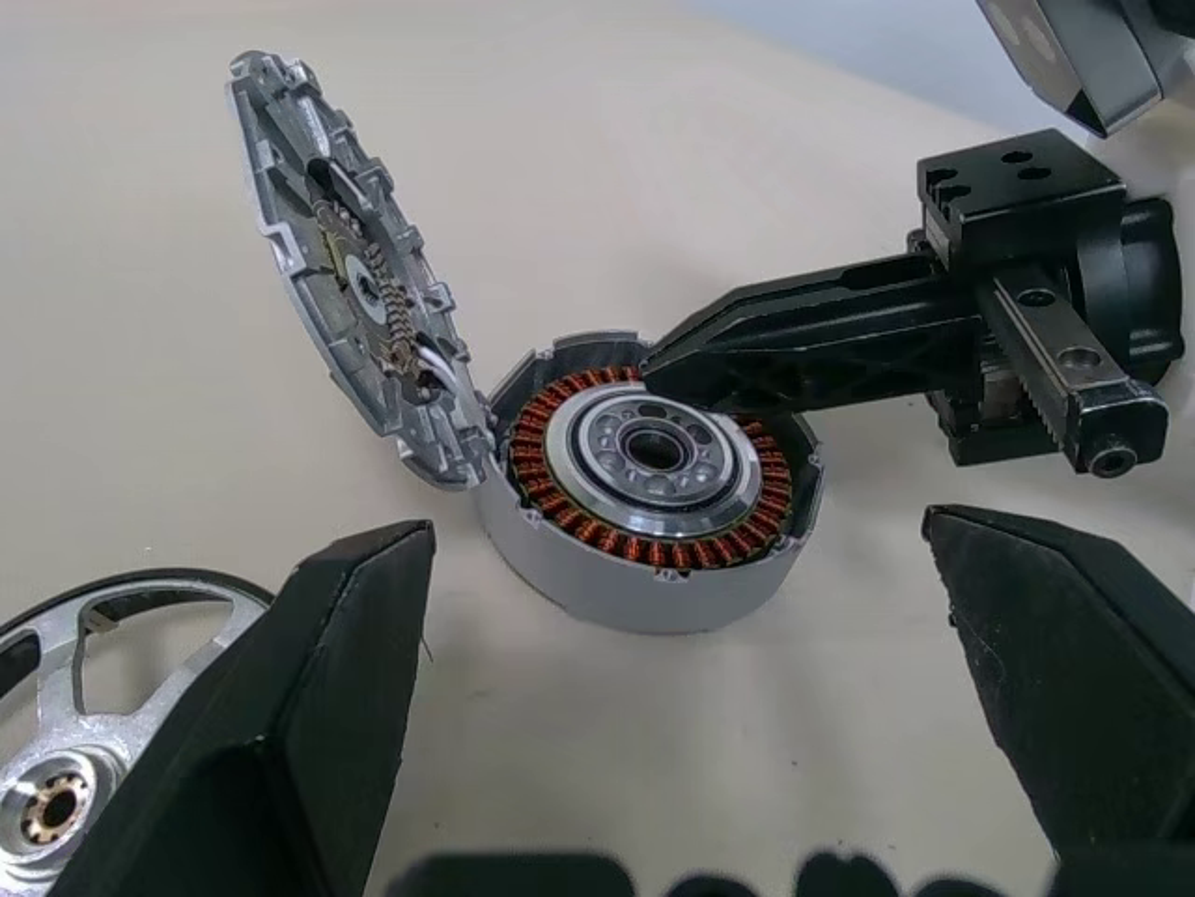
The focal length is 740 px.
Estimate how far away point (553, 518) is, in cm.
16.7
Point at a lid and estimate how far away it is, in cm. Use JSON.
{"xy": [370, 303], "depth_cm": 13.9}
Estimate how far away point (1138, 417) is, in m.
0.109
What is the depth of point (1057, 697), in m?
0.076
